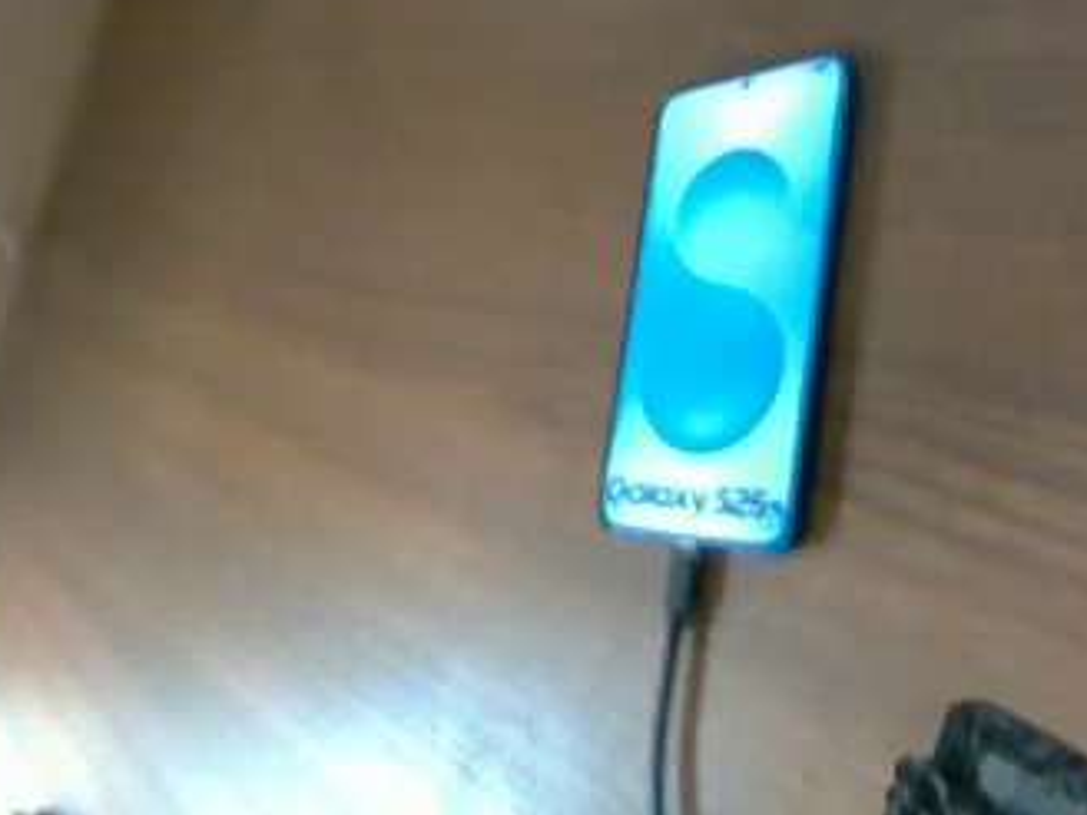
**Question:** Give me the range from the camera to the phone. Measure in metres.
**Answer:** roughly 0.338m

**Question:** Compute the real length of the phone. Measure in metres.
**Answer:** roughly 0.157m

